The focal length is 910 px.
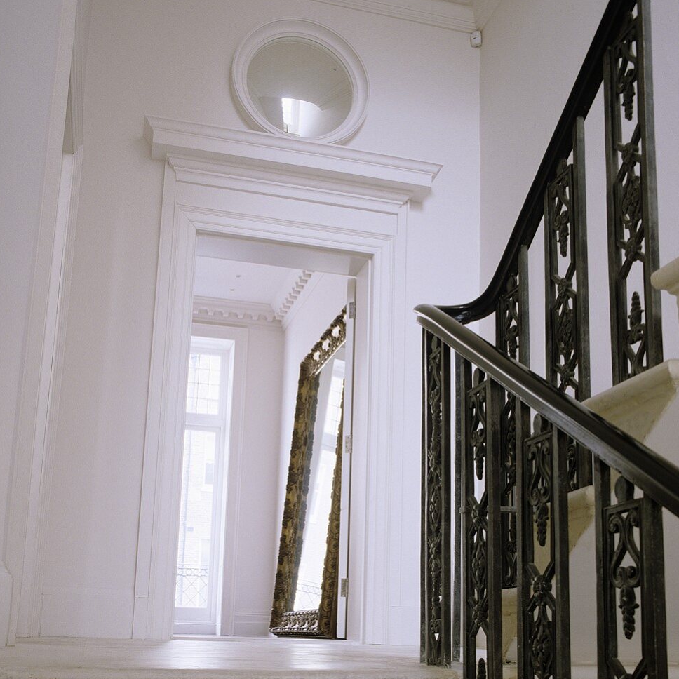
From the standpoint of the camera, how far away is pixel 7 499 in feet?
8.85

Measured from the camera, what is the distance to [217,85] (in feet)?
16.1

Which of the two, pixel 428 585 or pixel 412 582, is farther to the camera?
pixel 412 582

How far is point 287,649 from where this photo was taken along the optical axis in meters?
3.35

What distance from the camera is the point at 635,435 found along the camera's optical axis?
2.14m

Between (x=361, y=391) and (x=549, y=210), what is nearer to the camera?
(x=549, y=210)

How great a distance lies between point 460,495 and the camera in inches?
97.3

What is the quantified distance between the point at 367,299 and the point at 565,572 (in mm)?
3236

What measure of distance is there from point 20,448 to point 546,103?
3131 millimetres

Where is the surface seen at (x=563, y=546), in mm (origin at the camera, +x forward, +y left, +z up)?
(1820, -447, -412)

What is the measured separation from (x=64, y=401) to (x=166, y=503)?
69cm

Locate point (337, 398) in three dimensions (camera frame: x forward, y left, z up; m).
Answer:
(7.50, 0.02, -0.49)

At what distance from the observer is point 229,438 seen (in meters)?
9.33

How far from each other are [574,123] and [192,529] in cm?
752

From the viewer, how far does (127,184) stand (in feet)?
15.2

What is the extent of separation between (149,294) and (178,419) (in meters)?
0.64

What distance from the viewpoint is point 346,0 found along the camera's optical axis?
5.25m

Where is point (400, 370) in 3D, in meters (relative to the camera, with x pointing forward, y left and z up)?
(4.83, -0.32, -0.16)

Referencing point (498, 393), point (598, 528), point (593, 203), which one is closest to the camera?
point (598, 528)

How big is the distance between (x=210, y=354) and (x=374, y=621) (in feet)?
19.1

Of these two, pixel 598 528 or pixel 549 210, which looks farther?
pixel 549 210

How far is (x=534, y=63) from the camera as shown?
4.80 m

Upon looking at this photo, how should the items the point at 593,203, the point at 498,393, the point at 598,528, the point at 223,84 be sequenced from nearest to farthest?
the point at 598,528
the point at 498,393
the point at 593,203
the point at 223,84
